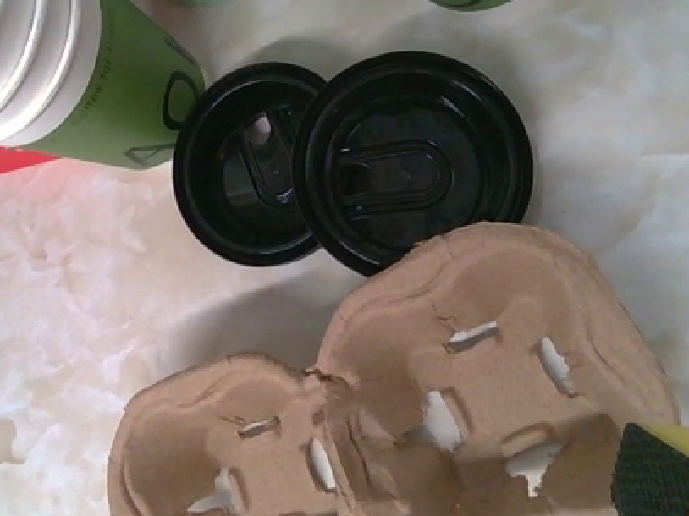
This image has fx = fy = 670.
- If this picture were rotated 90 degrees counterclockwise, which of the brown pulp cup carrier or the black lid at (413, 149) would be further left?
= the black lid
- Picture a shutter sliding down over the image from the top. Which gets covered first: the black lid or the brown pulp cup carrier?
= the black lid
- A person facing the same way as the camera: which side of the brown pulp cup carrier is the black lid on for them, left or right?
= right
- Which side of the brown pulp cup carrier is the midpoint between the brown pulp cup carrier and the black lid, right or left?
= right
